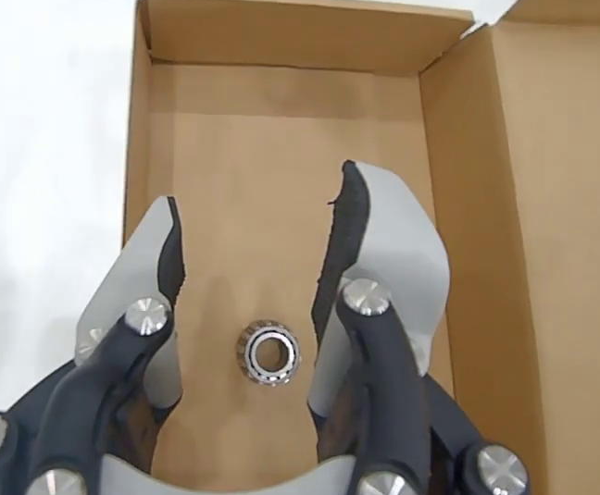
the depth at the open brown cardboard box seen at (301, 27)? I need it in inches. 10.3 inches.
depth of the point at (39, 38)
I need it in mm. 271 millimetres.
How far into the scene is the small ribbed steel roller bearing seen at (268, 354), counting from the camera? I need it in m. 0.274 metres.
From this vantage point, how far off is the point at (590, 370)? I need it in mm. 245 millimetres.
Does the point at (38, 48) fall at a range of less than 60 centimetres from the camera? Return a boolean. True
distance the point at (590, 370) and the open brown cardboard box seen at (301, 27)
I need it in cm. 24.7 centimetres.
